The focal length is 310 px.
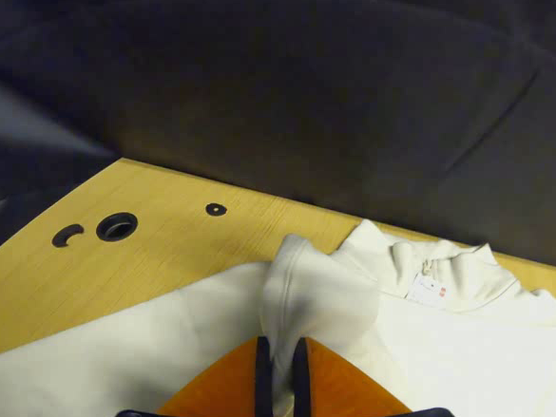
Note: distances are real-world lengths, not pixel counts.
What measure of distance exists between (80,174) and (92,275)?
0.634ft

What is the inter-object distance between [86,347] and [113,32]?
295 millimetres

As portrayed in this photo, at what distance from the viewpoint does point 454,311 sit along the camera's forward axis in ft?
0.705

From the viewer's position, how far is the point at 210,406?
3.06 inches

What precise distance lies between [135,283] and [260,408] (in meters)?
0.217

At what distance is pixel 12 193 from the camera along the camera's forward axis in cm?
38.9

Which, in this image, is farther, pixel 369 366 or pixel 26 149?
pixel 26 149

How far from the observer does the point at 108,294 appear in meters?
0.241

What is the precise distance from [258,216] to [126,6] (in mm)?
267

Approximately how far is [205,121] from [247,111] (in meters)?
0.045

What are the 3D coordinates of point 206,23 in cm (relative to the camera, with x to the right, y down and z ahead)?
(-5.3, -15.9, 18.6)

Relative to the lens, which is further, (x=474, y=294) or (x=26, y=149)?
(x=26, y=149)

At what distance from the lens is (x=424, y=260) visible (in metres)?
0.256

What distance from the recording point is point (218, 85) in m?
0.243

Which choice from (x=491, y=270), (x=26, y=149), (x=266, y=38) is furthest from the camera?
(x=26, y=149)

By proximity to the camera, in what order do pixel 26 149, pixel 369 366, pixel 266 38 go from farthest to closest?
pixel 26 149 → pixel 266 38 → pixel 369 366

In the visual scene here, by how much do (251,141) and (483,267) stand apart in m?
0.274

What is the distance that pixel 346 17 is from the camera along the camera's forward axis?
173mm

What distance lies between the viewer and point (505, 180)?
23.0cm

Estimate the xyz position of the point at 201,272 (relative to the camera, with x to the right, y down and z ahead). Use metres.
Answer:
(-0.070, 0.066, 0.267)

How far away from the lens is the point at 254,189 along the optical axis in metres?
0.363

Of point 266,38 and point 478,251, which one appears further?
point 478,251

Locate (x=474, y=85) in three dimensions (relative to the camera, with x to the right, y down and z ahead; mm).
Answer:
(148, -104, 176)
